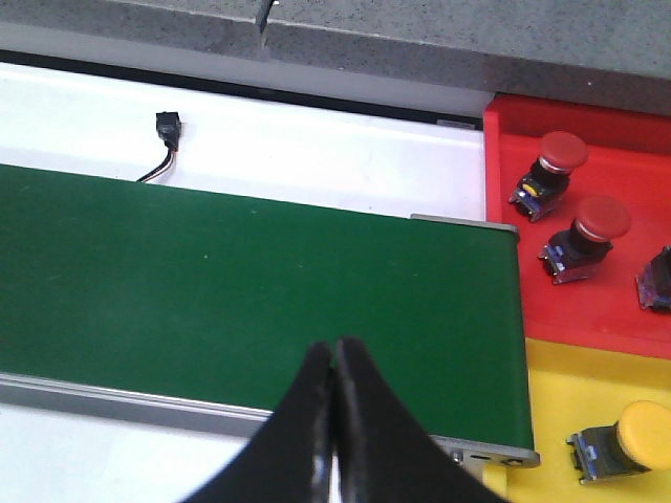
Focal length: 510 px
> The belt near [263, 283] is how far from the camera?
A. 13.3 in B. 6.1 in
A
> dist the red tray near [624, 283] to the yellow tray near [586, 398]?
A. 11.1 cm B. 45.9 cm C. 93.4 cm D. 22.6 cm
A
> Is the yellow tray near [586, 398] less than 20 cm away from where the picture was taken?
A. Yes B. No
B
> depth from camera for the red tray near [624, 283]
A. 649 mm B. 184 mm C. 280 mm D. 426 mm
D
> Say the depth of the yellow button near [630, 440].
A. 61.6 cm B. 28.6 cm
B
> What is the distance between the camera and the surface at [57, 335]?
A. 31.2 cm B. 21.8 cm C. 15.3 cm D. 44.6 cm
A
